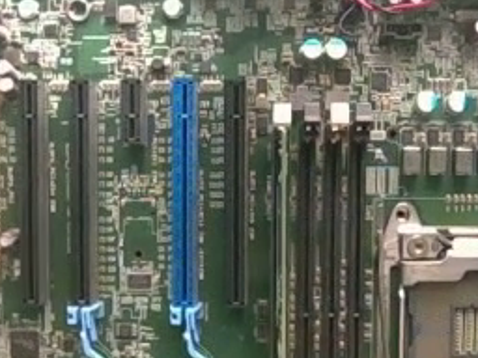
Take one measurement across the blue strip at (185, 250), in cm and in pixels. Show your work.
True size ≈ 11.1 cm
Opposite edges: (176, 77), (191, 357)
Size in the image = √((191 − 176)² + (357 − 77)²) = 280 px
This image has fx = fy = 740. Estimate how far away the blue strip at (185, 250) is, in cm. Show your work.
Depth = focal length × true size ÷ size in the image = 740 × 11.1 ÷ 280 = 29.3 cm
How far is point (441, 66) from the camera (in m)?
0.30
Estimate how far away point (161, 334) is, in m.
0.31
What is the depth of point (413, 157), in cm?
29.7
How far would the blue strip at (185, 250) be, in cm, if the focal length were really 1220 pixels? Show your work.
Depth = focal length × true size ÷ size in the image = 1220 × 11.1 ÷ 280 = 48.4 cm
